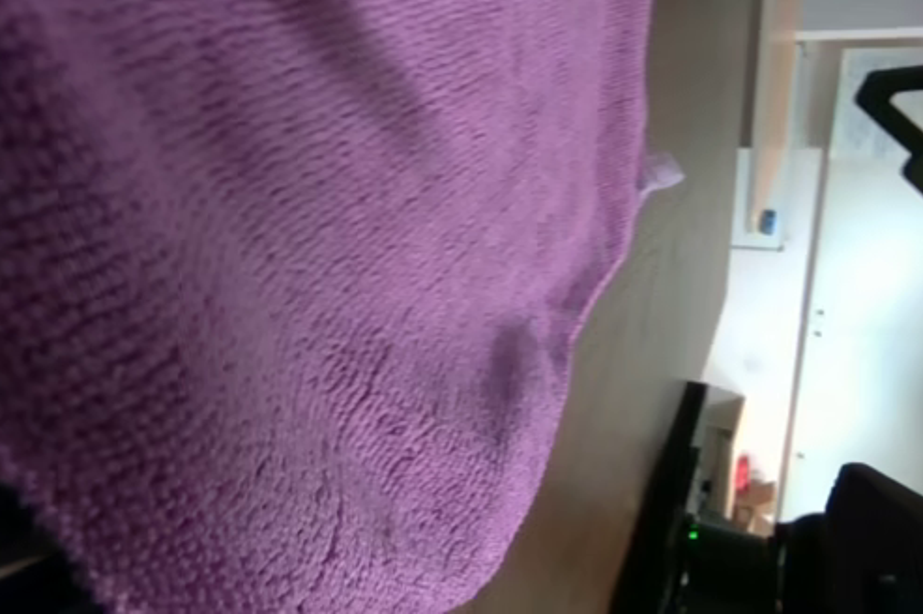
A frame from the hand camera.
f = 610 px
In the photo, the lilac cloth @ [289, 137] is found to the left of the gripper.
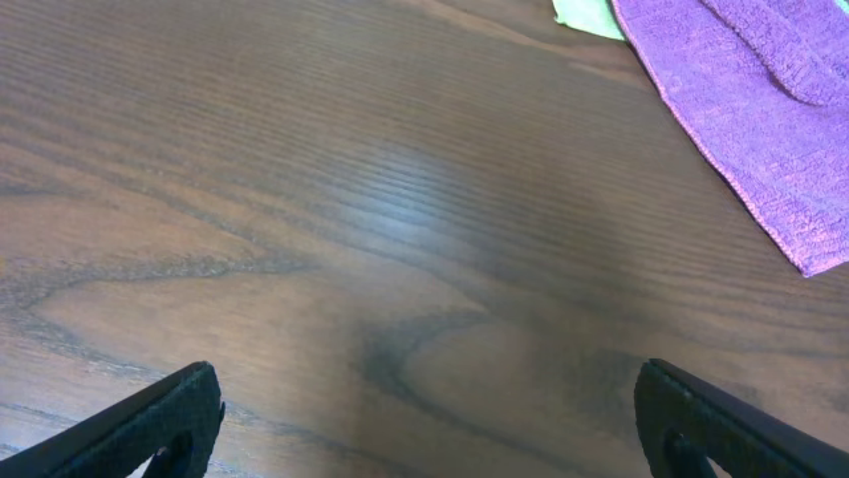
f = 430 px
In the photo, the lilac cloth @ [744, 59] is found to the right of the gripper.
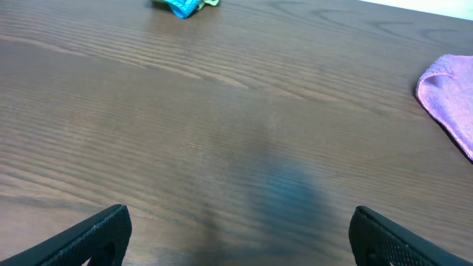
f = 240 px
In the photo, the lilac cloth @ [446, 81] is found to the right of the gripper.
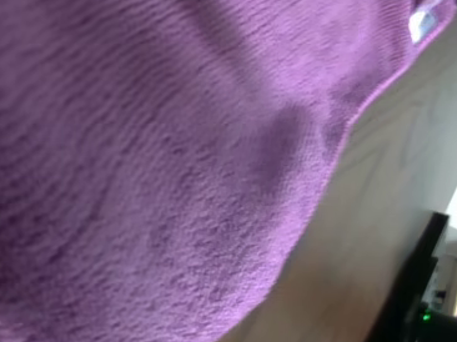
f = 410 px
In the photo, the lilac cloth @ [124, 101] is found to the left of the gripper.
